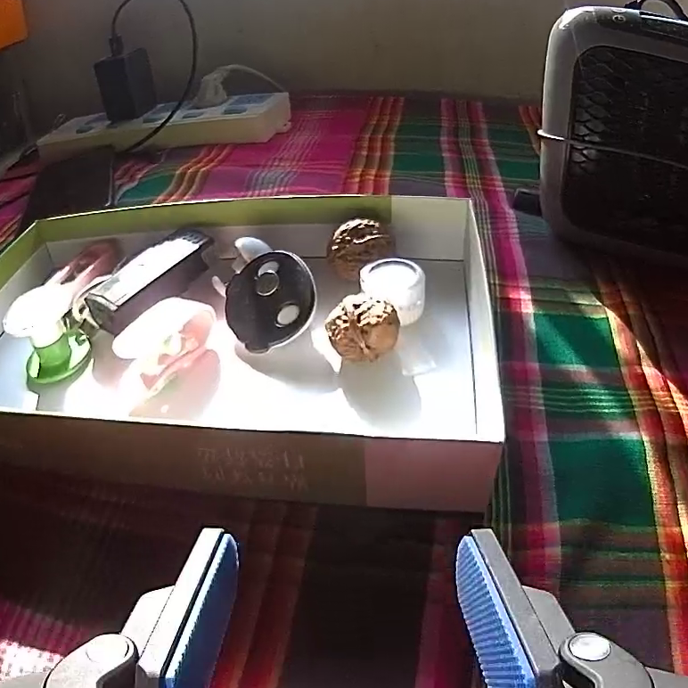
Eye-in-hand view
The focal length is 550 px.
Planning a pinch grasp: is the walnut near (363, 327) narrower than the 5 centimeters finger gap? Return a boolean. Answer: true
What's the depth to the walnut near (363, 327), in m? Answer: 0.199 meters
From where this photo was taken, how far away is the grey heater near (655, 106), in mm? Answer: 198 millimeters
